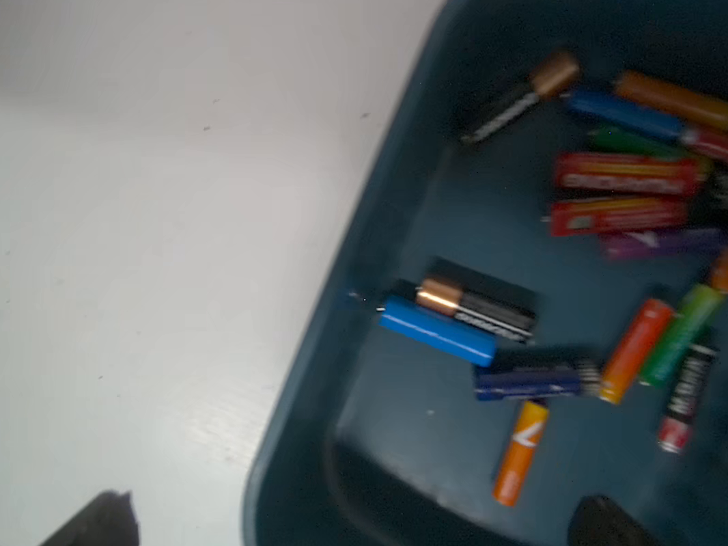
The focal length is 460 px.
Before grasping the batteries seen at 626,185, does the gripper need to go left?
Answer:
no
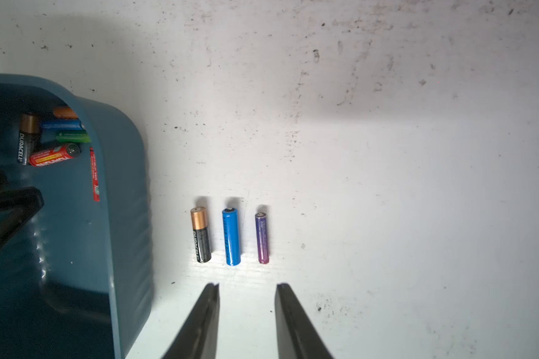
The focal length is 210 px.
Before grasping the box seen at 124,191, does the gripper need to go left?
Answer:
yes
